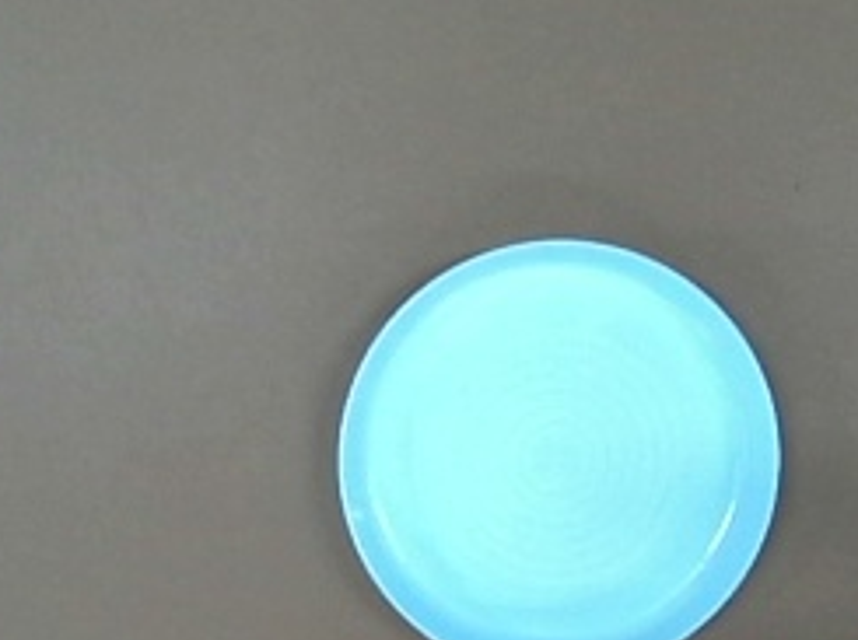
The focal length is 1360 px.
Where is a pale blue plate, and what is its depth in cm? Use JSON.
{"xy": [558, 417], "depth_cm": 58.4}
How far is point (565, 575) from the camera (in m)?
0.591
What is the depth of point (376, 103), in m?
0.576
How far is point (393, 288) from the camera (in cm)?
58.4
